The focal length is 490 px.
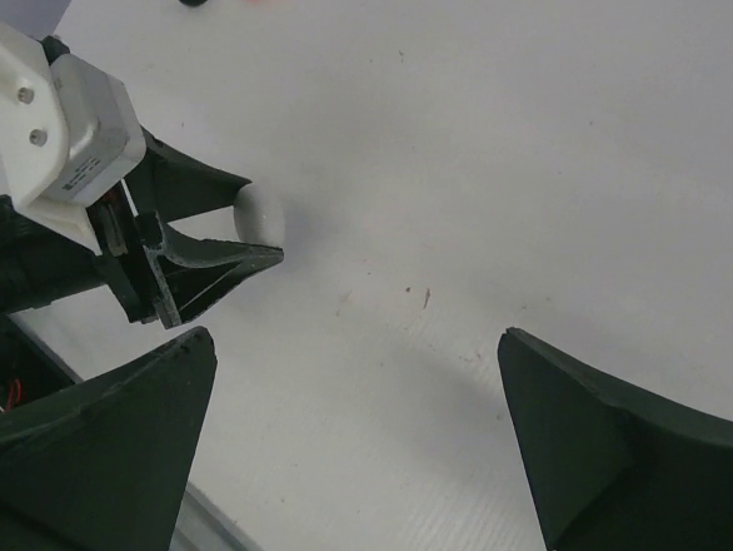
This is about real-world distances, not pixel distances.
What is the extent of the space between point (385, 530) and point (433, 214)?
234 millimetres

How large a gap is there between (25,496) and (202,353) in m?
0.071

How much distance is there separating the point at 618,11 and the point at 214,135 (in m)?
0.363

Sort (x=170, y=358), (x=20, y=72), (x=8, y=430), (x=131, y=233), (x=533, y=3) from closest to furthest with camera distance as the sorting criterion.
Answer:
(x=8, y=430), (x=170, y=358), (x=20, y=72), (x=131, y=233), (x=533, y=3)

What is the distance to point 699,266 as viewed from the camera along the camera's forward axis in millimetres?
307

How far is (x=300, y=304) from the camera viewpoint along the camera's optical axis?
405 mm

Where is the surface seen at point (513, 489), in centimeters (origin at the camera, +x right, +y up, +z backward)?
(9.7, -14.1, -31.9)

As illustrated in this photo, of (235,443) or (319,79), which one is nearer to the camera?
(235,443)

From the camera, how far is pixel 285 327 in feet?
1.331

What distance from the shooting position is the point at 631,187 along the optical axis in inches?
13.06

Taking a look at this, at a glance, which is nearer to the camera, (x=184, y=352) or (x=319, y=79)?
(x=184, y=352)

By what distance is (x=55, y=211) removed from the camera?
7.50 inches

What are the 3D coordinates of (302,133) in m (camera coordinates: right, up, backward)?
(-0.059, 0.129, -0.441)

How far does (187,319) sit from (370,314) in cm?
14.2

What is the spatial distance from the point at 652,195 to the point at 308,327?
0.879 ft

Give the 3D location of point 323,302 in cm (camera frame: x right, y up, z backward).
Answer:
(-3.5, -2.2, -39.8)

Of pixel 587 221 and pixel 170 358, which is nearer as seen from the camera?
pixel 170 358

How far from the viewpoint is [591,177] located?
0.343 metres

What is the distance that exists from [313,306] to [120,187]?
0.198 m

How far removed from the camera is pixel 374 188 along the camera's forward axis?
0.403 metres

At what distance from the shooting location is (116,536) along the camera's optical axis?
0.289 feet

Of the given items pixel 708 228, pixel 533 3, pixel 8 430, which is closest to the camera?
pixel 8 430

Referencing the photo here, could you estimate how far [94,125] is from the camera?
6.66 inches
